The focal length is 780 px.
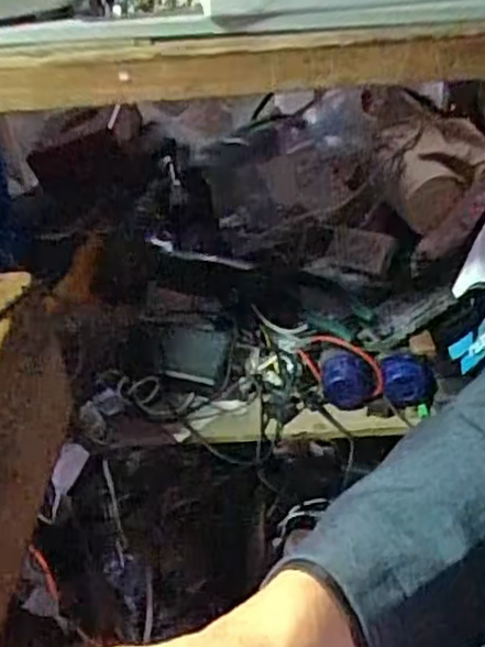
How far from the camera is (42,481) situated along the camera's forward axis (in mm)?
482

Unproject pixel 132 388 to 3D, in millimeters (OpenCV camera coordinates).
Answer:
(-115, 69, 817)

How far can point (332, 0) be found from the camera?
20.93 inches

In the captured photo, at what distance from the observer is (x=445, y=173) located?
844 mm

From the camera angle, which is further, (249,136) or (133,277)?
(249,136)

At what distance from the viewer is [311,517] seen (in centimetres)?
92.9

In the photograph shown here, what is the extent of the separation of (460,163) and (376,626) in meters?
0.66

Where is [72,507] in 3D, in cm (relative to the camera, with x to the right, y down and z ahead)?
(-21.3, 23.1, 96.4)

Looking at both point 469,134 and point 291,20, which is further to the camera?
point 469,134

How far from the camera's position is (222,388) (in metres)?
0.83

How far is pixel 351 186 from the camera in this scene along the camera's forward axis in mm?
894

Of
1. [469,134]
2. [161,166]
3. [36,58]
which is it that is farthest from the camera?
[161,166]

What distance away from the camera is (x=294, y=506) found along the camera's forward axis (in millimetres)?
923

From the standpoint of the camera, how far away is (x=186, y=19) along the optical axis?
0.55m

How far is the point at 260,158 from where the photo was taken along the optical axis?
3.160 ft

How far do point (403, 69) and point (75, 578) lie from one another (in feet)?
2.45

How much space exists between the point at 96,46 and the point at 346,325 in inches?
15.50

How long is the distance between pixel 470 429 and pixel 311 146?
63.0cm

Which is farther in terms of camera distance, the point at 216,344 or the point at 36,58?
the point at 216,344

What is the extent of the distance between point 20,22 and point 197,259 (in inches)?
14.52

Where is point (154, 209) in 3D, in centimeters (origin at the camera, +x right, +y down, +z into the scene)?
(-10.4, -13.3, 93.9)

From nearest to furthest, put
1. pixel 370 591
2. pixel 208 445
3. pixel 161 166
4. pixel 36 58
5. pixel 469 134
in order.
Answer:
pixel 370 591 → pixel 36 58 → pixel 208 445 → pixel 469 134 → pixel 161 166

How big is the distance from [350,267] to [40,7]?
441 millimetres
